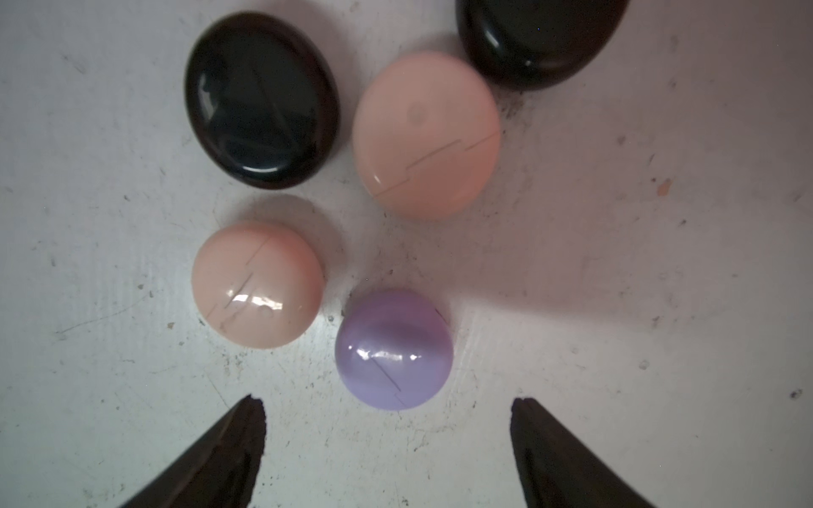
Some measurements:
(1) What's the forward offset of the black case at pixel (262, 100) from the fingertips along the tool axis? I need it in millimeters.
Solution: 37 millimeters.
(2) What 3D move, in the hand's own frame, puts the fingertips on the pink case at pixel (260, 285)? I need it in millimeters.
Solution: Left: 50 millimeters, then up: 31 millimeters, then forward: 26 millimeters.
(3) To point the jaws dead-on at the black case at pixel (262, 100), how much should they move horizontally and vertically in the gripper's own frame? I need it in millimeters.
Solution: Left: 42 millimeters, then up: 88 millimeters.
